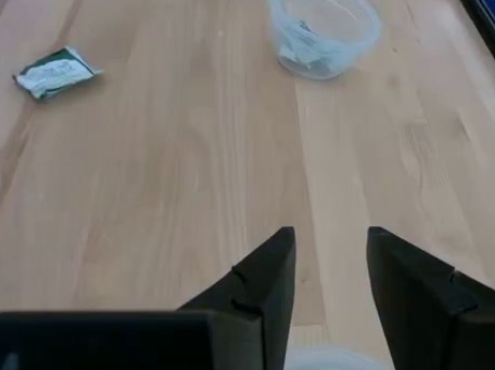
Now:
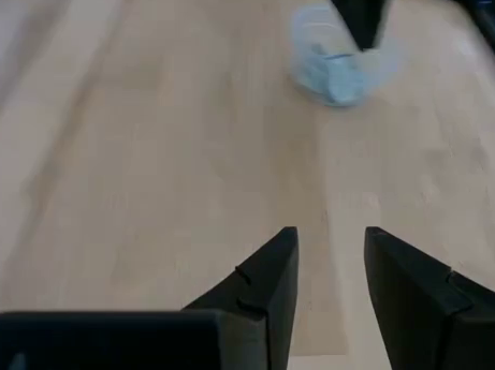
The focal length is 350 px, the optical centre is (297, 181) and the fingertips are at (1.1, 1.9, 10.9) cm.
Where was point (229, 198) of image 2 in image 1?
[206, 181]
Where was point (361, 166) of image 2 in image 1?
[341, 144]
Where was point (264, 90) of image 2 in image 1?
[243, 63]
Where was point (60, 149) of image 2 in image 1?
[27, 123]
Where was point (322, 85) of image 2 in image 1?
[303, 58]
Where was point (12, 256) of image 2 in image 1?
out of view
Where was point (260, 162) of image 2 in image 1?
[238, 142]
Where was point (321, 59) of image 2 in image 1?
[301, 30]
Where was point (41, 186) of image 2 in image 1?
[8, 166]
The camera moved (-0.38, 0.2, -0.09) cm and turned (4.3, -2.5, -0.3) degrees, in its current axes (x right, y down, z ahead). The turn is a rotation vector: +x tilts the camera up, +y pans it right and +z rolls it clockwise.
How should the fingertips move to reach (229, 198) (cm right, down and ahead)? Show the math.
Match in image 1: (206, 181)
Lens distortion: small
Without the rotation = (206, 181) rotated by (-4.3, 2.5, 0.3) degrees = (222, 207)
Disparity in y = 207 - 198 = 9 px, too small to triangulate
Depth ≈ 25.1 cm
Right of the camera = (x - centre x) · depth / focal length = (229 - 297) · 25.1 / 350 = -4.9 cm
Down from the camera = (y - centre y) · depth / focal length = (198 - 181) · 25.1 / 350 = 1.2 cm
From the fingertips = (right, down, depth) - fingertips = (-4.9, 1.2, 25.1) - (1.1, 1.9, 10.9) = (-6.0, -0.7, 14.2) cm
Would closing now pinch that exact spot? no
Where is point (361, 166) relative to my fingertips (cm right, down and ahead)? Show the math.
Match in image 1: (341, 144)
Lens distortion: small
Without the rotation = (341, 144) rotated by (-4.3, 2.5, 0.3) degrees = (356, 171)
Disparity in x = 356 - 361 = -5 px, too small to triangulate
Depth ≈ 30.7 cm
Right of the camera = (x - centre x) · depth / focal length = (361 - 297) · 30.7 / 350 = 5.6 cm
Down from the camera = (y - centre y) · depth / focal length = (166 - 181) · 30.7 / 350 = -1.3 cm
From the fingertips = (right, down, depth) - fingertips = (5.6, -1.3, 30.7) - (1.1, 1.9, 10.9) = (4.5, -3.2, 19.8) cm
Would closing now pinch that exact spot? no
